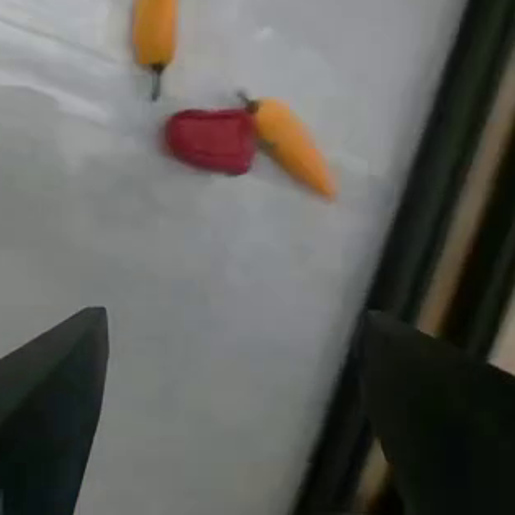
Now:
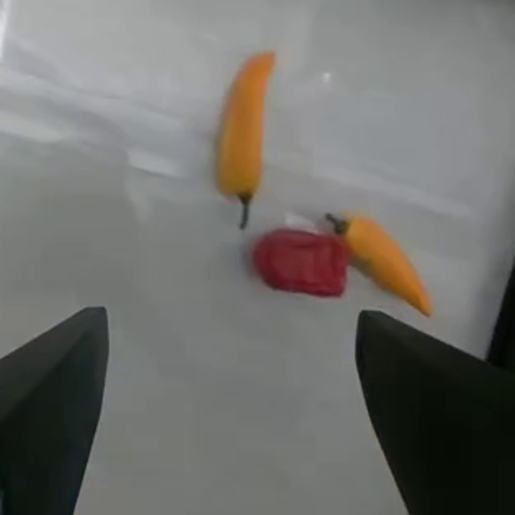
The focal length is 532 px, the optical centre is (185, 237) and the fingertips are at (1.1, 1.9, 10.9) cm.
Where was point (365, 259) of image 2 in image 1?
[272, 142]
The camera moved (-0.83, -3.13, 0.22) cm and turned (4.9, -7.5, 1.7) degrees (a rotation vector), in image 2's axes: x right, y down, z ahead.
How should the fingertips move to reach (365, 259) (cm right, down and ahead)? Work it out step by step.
Match in image 1: (272, 142)
Lens distortion: small
Corrected for the turn = (272, 142) rotated by (-4.9, 7.5, -1.7) degrees = (342, 183)
Shift in y = 183 − 259 = -76 px
Pixels from centre = 183 − 237 = -54 px
Depth = (focal length × move down − pixels from centre × move ahead) / shift = (532 × (-3.13) − (-54) × 0.22) / (-76) = (-1665.16 − (-11.88)) / (-76) = -1653.28 / (-76) = 21.8 cm
Right of the camera = (x − centre x) × depth / focal length = (365 − 185) × 21.8 / 532 = 7.4 cm
Down from the camera = (y − centre y) × depth / focal length = (259 − 237) × 21.8 / 532 = 0.9 cm
Offset = (right, down, depth) − fingertips = (7.4, 0.9, 21.8) − (1.1, 1.9, 10.9) = (6.3, -1.0, 10.9) cm
Between the fingers? no
